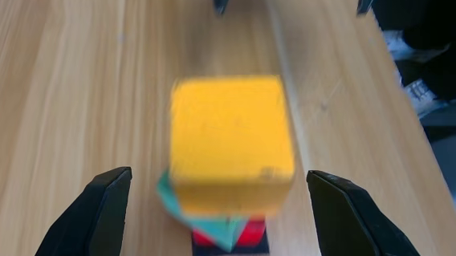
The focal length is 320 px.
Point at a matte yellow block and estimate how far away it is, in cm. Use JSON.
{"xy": [232, 152], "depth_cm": 9.8}
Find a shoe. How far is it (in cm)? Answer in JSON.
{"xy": [400, 50], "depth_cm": 121.3}
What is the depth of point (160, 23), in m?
0.305
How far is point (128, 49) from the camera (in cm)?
29.3
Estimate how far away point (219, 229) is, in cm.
15.1
